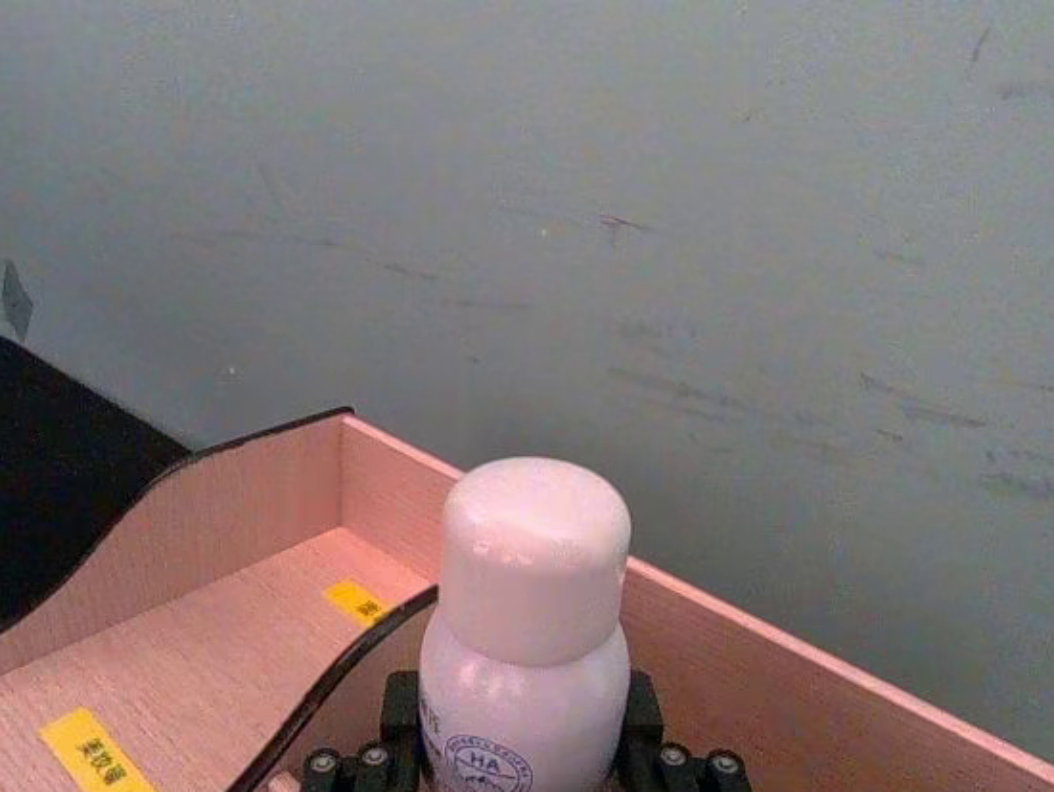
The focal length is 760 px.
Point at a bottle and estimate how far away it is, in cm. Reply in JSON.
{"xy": [527, 614], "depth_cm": 12.2}
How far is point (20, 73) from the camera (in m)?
0.56
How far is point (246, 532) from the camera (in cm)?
30.1
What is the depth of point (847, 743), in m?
0.20
